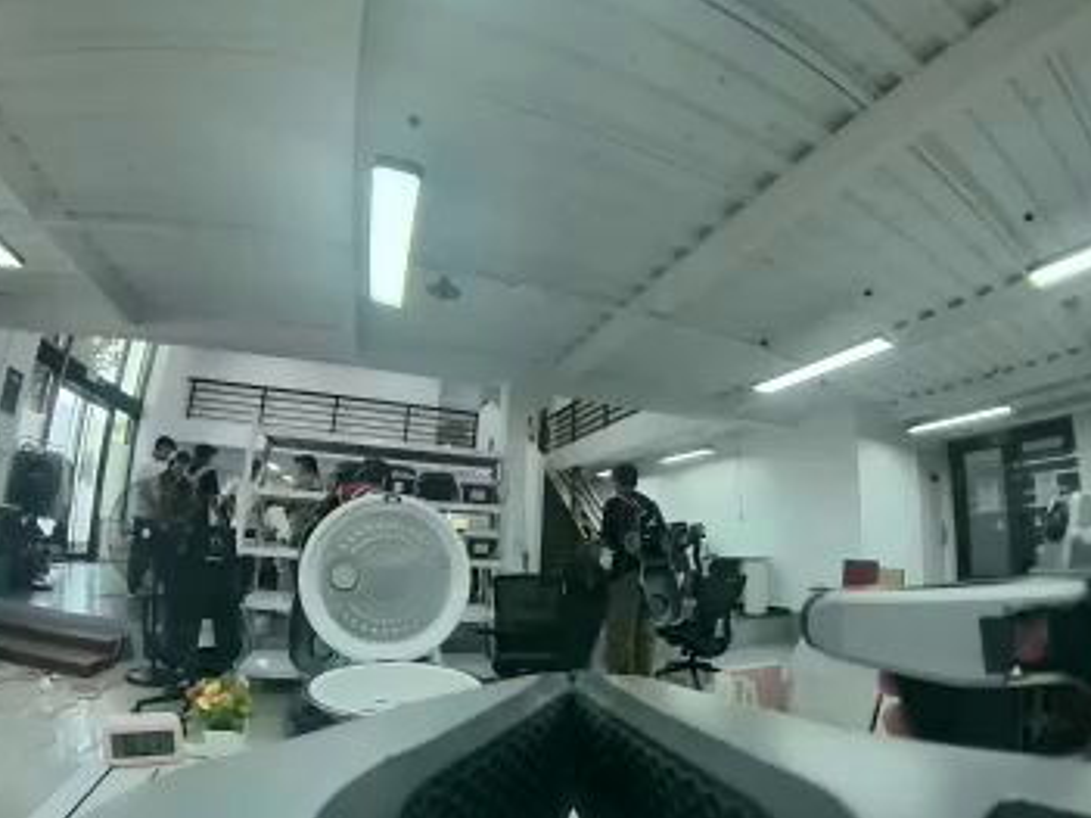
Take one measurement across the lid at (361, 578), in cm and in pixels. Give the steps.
Actual size ≈ 27.0 cm
Edge pixels: (299, 578), (467, 578)
Apparent size = 467 - 299 = 168 px
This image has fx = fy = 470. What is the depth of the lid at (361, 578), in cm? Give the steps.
Distance from the camera = focal length × actual size / apparent size = 470 × 27.0 / 168 = 75.5 cm
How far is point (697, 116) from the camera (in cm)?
169.1
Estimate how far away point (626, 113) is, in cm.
170.3
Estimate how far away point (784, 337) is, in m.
3.73
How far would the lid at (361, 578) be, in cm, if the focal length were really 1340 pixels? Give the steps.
Distance from the camera = focal length × actual size / apparent size = 1340 × 27.0 / 168 = 215.4 cm
